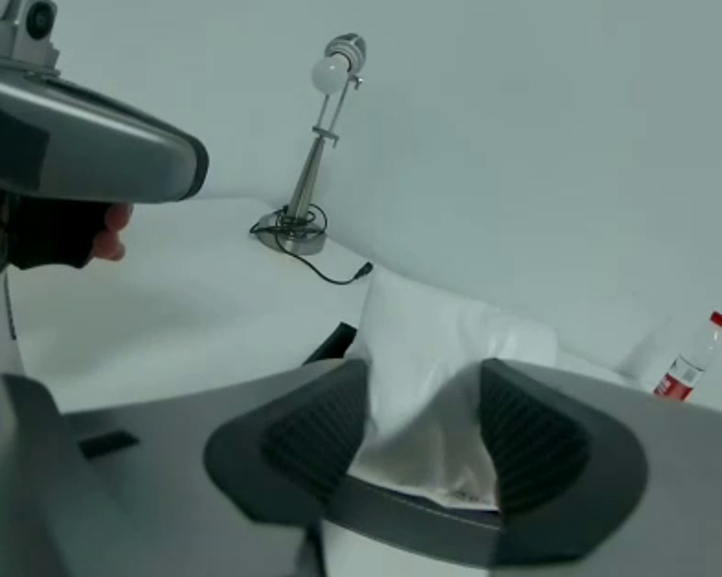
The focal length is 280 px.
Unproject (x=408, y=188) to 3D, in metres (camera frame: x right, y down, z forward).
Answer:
(0.103, -0.222, 0.583)

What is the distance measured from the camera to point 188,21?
0.380 m

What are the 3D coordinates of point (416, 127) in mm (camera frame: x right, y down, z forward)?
(113, -350, 531)

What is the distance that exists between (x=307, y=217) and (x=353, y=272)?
0.157m

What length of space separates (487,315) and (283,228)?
1.658 feet

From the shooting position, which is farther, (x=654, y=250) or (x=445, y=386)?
(x=654, y=250)

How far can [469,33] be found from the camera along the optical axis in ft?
1.313

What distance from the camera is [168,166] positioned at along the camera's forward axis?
8.4 centimetres

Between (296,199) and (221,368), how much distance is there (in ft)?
1.227

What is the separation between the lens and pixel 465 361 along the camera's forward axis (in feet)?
0.388

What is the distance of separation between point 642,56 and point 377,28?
61.5 cm

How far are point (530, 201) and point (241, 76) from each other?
2.408ft

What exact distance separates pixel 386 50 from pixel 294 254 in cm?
52.3

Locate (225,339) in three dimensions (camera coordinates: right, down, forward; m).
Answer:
(-0.162, 0.064, 0.334)

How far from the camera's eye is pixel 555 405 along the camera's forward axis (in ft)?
0.217

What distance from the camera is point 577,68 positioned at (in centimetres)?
32.0

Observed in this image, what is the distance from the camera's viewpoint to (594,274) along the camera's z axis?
1.429 feet

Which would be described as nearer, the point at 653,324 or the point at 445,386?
the point at 445,386

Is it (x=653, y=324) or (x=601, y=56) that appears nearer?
(x=601, y=56)

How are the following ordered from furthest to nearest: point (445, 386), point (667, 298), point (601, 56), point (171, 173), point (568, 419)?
point (667, 298) → point (601, 56) → point (445, 386) → point (171, 173) → point (568, 419)

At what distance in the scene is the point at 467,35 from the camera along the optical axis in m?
0.404

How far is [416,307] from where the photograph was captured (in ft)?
0.418

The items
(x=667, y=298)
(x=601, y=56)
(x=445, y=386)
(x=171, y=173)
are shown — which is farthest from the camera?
(x=667, y=298)
